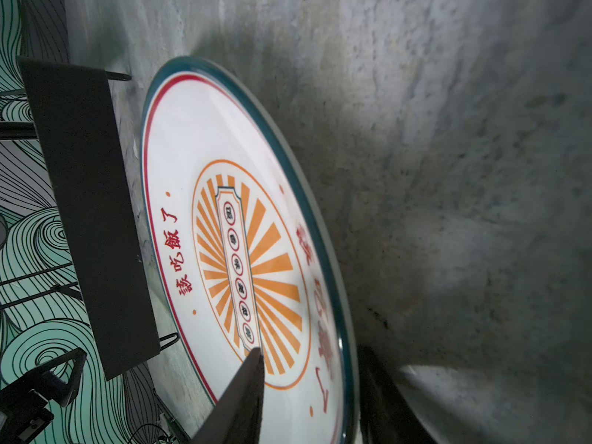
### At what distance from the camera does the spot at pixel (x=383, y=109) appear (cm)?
6.9

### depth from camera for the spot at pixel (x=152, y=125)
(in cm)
15.1

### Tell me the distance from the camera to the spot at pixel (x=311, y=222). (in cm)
6.6

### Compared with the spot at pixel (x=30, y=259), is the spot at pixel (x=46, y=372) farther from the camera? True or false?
false

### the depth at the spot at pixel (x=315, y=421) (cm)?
10.9

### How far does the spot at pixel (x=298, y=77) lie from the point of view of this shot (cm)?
9.0

